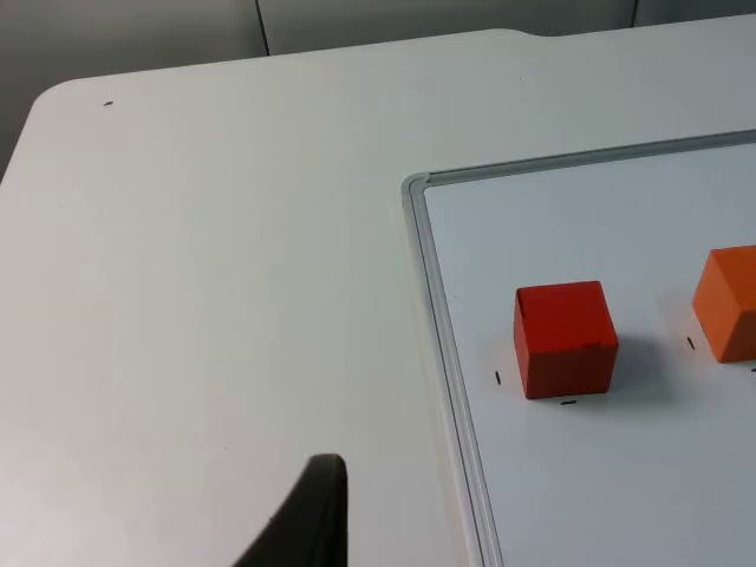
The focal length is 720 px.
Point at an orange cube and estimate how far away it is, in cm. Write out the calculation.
Pixel: (730, 302)
Edges: (724, 248), (724, 363)
Apparent size = 363 - 248 = 115 px
Actual size ≈ 7.1 cm
Depth = focal length · actual size / apparent size = 720 · 7.1 / 115 = 44.5 cm
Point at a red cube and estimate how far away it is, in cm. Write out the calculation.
Pixel: (565, 337)
Edges: (560, 283), (571, 395)
Apparent size = √((571 - 560)² + (395 - 283)²) = 113 px
Actual size ≈ 6.9 cm
Depth = focal length · actual size / apparent size = 720 · 6.9 / 113 = 44.0 cm
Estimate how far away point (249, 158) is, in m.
0.642
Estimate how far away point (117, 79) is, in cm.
74.8
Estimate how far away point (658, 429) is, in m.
0.429
